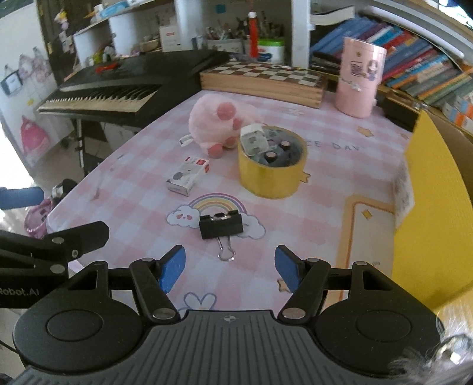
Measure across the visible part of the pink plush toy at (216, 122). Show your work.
Physical size ≈ 8.2 cm
Edge pixels: (195, 142), (240, 101)
Size in pixels = √((240 − 195)² + (142 − 101)²) = 61 px
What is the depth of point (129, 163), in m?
0.313
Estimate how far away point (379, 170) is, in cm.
27.0
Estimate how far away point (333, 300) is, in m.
0.157
